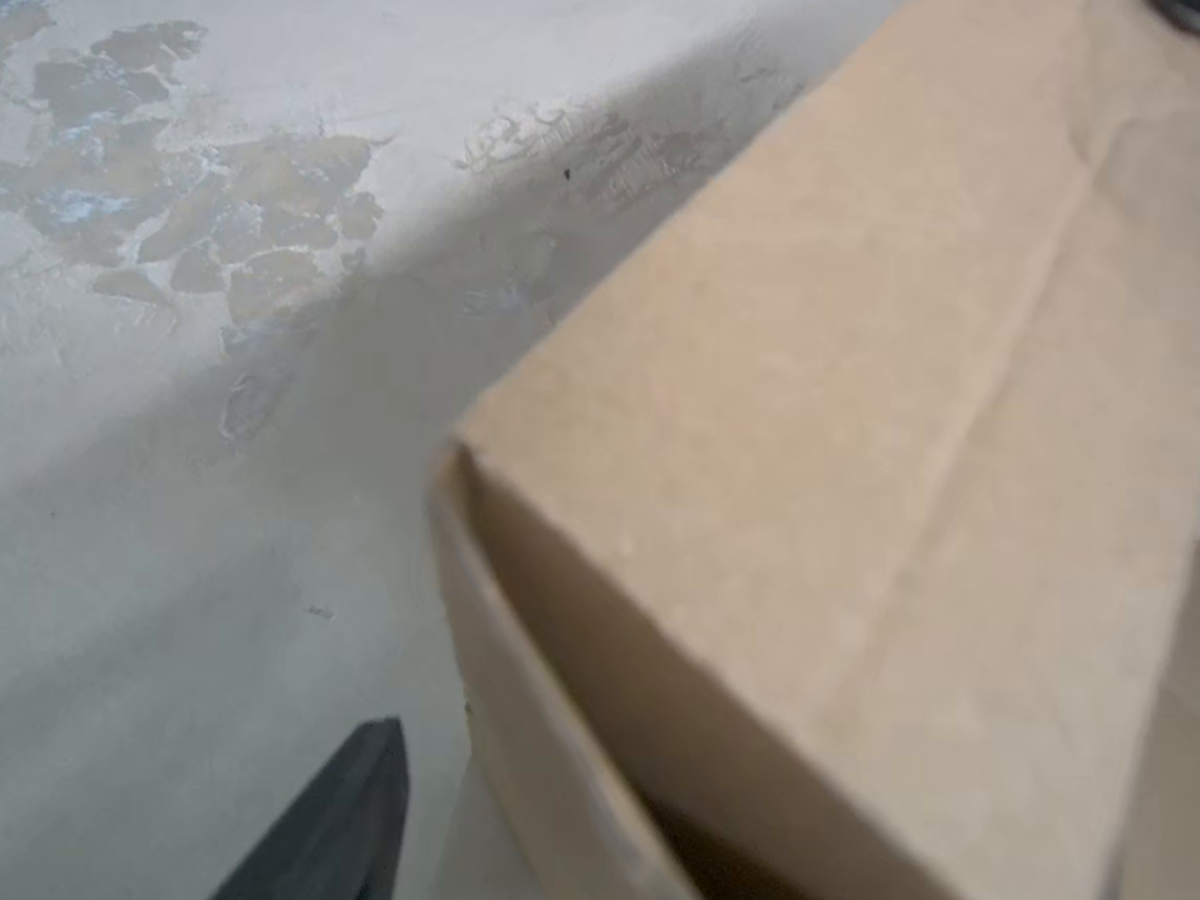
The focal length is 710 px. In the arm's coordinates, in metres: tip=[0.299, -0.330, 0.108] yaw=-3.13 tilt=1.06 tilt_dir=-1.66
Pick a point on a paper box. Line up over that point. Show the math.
Paper box: pixel (903, 402)
Spot straight below the gripper: (609, 764)
Gap right in the image ≈ 0.013 m
Gap up in the image ≈ 0.018 m
Image right, in the arm's axes = (cos(yaw), sin(yaw)) = (cos(-3.13), sin(-3.13)) = (-1.000, -0.012)
Image up, in the arm's axes = (-sin(yaw), cos(yaw)) = (0.012, -1.000)
Move = gap right * image right + gap up * image up = 0.013 * (-1.000, -0.012) + 0.018 * (0.012, -1.000) = (-0.013, -0.018) m
Goal = tip + move = (0.299, -0.330) + (-0.013, -0.018) = (0.286, -0.348) m
Distance to move = sqrt((-0.013)^2 + (-0.018)^2) = 0.022 m
Lined up before moving (within 0.02 m)? 0.022 >= 0.02, so no
